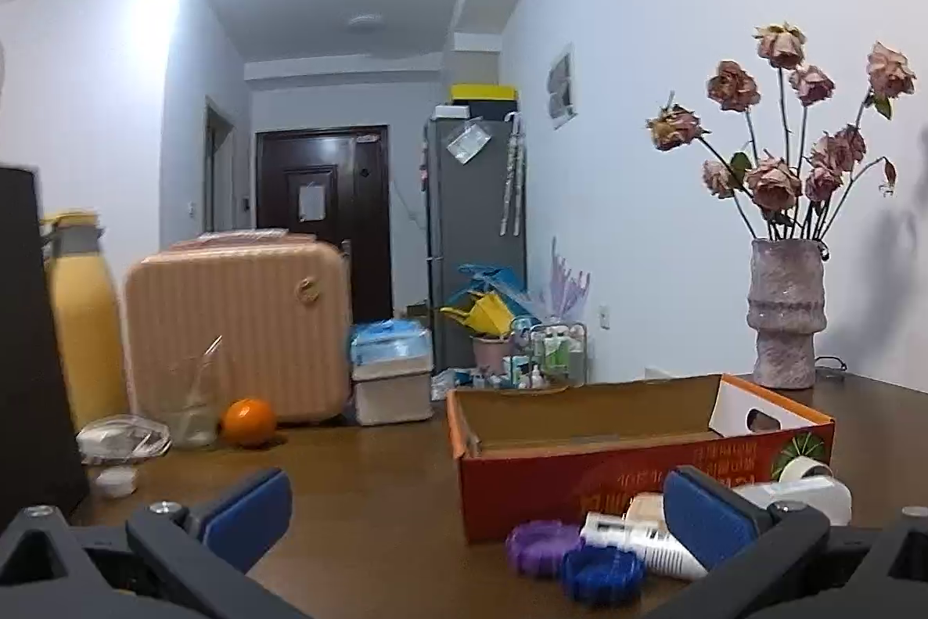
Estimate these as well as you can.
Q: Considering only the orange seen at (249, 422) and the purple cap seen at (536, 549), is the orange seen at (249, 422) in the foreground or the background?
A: the background
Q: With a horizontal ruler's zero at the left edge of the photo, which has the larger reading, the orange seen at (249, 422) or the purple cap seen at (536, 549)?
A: the purple cap
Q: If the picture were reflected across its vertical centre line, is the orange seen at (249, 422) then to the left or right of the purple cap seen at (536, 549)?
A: right
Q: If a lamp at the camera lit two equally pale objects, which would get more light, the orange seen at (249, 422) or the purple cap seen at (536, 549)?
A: the purple cap
